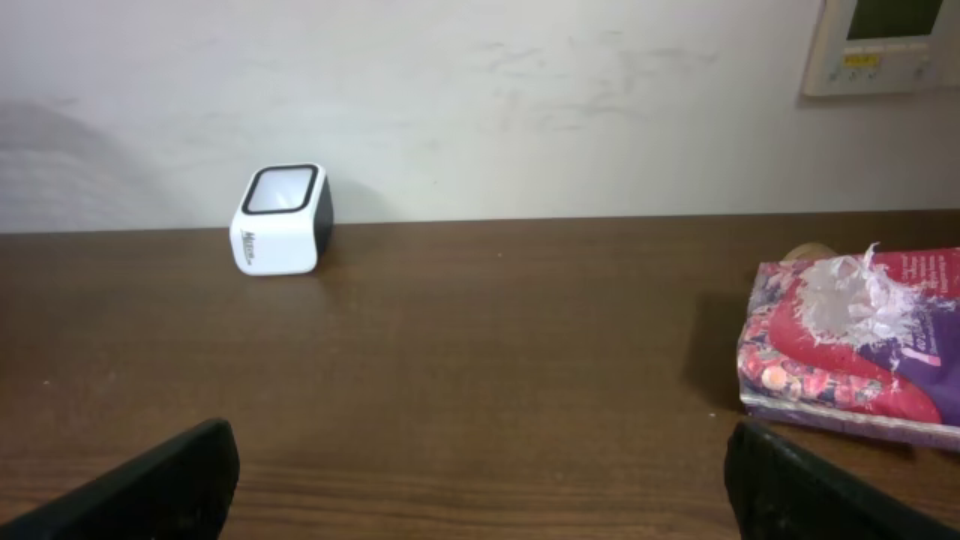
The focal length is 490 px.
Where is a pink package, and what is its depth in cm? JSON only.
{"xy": [872, 384], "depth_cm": 26.1}
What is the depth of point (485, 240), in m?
0.58
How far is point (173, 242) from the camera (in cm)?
63.1
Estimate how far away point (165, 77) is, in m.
0.58
